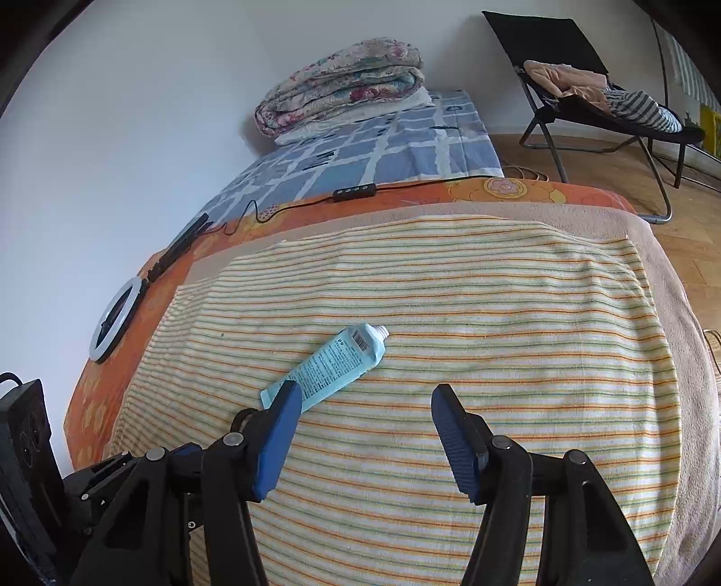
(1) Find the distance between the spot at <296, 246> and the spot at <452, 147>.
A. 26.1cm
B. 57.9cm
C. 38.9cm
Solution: C
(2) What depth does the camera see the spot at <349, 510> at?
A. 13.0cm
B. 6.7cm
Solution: A
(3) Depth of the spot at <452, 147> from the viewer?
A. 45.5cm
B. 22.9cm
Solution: A
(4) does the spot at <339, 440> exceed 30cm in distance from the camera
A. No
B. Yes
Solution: A
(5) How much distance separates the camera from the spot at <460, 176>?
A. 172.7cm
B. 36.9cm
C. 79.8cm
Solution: B
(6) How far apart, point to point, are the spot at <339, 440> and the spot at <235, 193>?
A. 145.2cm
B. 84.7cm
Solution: B
